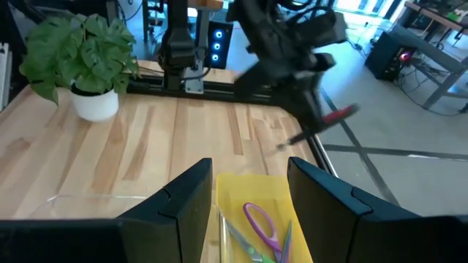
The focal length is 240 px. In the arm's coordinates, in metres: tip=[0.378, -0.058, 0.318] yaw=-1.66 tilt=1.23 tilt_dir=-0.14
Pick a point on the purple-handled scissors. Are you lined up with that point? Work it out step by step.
Purple-handled scissors: at (270, 240)
Spot straight below the gripper: below the picture
Offset right in the picture ≈ 0.104 m
Offset up in the picture ≈ 0.121 m
Picture right, in the arm's axes = (cos(yaw), sin(yaw)) = (cos(-1.66), sin(-1.66)) = (-0.089, -0.996)
Picture up, in the arm's axes = (-sin(yaw), cos(yaw)) = (0.996, -0.089)
Move = offset right × picture right + offset up × picture up = 0.104 × (-0.089, -0.996) + 0.121 × (0.996, -0.089) = (0.111, -0.114) m
Target = tip + move = (0.378, -0.058) + (0.111, -0.114) = (0.489, -0.172) m
Length of the move = √(0.111² + (-0.114)²) = 0.159 m
Lined up (within 0.02 m)? 0.159 ≥ 0.02, so no
